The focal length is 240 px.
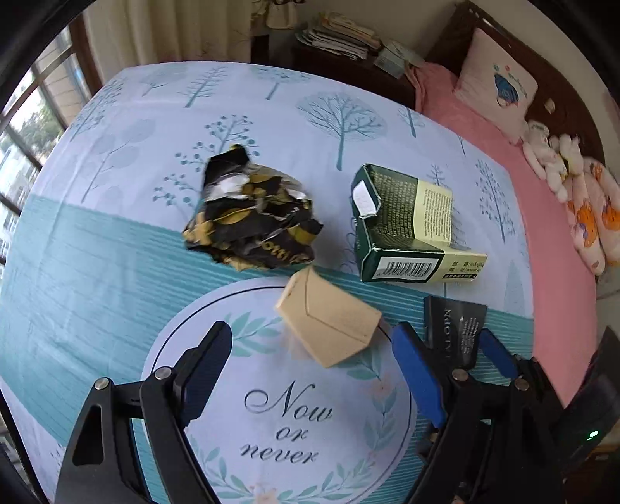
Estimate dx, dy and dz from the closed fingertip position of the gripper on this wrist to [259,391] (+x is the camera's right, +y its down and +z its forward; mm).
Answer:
(-31, 47, 2)

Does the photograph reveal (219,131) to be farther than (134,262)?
Yes

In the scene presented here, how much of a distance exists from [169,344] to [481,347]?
24.8 centimetres

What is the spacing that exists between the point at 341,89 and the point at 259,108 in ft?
0.361

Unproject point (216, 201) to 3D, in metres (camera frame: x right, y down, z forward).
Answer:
(-0.044, -0.029, 0.105)

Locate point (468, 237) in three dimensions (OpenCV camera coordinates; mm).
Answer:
(163, -26, 203)

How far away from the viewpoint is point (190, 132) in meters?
0.173

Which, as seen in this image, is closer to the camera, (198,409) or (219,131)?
(198,409)

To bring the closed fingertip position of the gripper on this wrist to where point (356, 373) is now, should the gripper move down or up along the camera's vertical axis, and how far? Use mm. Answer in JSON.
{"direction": "down", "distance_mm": 40}

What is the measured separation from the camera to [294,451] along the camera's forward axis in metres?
0.124

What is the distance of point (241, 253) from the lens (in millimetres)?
119

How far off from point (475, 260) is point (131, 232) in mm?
247

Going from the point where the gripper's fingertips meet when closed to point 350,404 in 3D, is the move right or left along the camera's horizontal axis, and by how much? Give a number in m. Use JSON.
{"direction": "right", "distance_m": 0.028}

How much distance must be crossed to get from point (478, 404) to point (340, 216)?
152 mm

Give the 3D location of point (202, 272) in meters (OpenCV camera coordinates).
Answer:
(-0.070, 0.007, 0.146)

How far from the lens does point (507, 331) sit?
185 mm

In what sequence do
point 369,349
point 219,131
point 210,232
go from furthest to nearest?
point 219,131 → point 369,349 → point 210,232

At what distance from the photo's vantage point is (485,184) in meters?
0.240

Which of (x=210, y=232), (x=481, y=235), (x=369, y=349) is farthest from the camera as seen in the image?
(x=481, y=235)

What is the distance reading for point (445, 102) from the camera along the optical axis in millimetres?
551

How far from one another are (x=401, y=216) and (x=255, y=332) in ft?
0.420

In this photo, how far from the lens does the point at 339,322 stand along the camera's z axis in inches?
5.11

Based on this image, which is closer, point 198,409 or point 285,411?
point 198,409

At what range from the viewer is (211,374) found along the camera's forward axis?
87mm

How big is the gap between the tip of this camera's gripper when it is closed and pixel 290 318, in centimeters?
1.1

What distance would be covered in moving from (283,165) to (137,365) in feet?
0.609

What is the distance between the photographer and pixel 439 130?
24.9 centimetres
